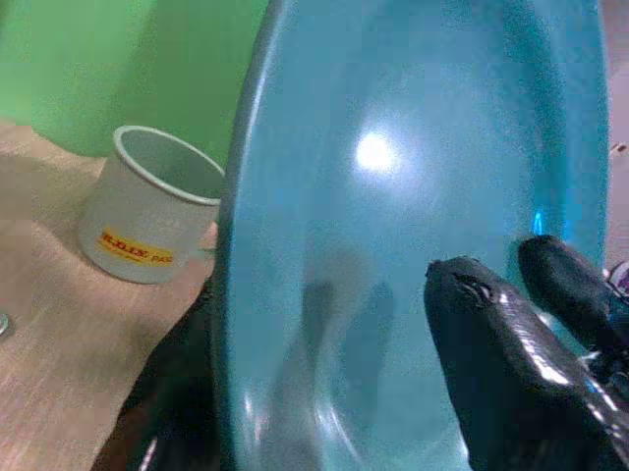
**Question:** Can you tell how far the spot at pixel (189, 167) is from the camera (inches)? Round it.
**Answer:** The range from the camera to the spot at pixel (189, 167) is 11 inches.

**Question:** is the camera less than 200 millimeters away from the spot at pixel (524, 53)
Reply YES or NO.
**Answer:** YES

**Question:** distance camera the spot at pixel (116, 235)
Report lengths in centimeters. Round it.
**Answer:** Measured from the camera, the spot at pixel (116, 235) is 24 centimeters away.

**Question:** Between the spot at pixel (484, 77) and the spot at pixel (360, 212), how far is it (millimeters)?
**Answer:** The estimated distance from the spot at pixel (484, 77) to the spot at pixel (360, 212) is 74 millimeters.

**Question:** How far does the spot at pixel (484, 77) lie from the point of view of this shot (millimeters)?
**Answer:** The spot at pixel (484, 77) lies at roughly 136 millimeters from the camera.

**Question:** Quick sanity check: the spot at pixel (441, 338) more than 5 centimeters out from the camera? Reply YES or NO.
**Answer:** YES

